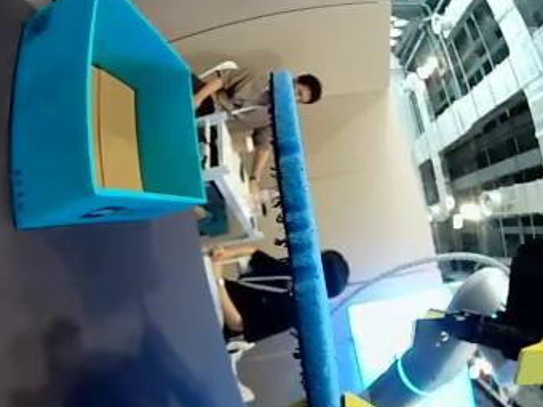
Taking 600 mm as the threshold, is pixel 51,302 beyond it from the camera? No.
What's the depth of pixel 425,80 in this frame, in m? 6.312 m.
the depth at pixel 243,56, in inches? 91.8 in.
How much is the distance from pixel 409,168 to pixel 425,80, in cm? 510.8 cm.
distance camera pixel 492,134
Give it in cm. 496.8 cm.
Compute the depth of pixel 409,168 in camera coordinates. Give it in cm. 234.6 cm.
